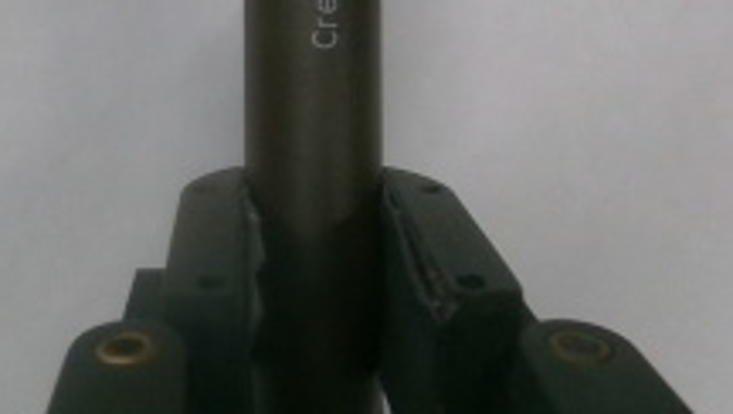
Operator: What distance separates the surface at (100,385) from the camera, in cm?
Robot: 6.1 centimetres
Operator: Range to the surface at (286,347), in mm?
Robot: 87 millimetres
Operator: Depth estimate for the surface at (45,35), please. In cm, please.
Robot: 14.6 centimetres
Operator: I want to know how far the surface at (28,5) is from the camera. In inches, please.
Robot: 5.8 inches
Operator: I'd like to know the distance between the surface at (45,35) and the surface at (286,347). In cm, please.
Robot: 9.8 centimetres
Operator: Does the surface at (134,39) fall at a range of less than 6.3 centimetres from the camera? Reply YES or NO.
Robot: NO
